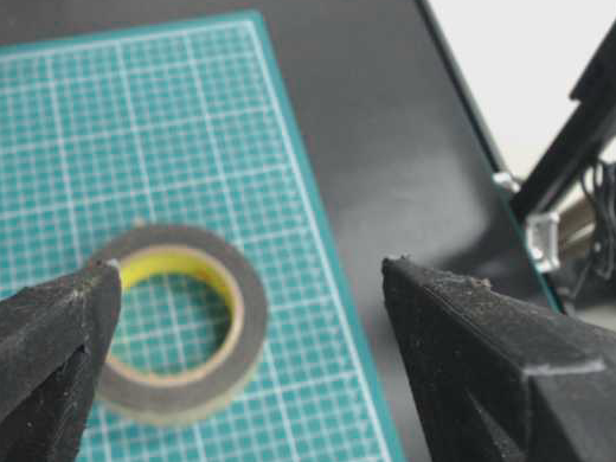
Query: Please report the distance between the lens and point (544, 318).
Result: 116 millimeters
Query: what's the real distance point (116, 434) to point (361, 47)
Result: 329 millimeters
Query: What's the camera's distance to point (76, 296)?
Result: 133 millimeters
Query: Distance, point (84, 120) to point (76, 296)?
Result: 405 millimeters
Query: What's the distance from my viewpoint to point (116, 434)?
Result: 414 millimeters
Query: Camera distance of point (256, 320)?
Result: 428 millimeters
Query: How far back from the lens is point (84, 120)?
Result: 512 millimeters
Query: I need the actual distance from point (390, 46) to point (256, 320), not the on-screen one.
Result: 255 millimeters
